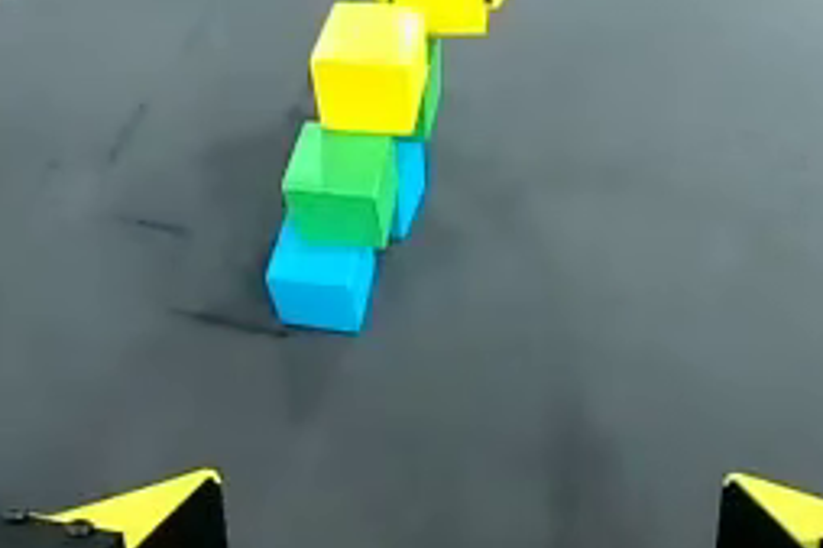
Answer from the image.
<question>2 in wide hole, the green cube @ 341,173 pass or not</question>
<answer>yep</answer>
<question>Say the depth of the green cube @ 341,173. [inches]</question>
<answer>approximately 8.1 in</answer>
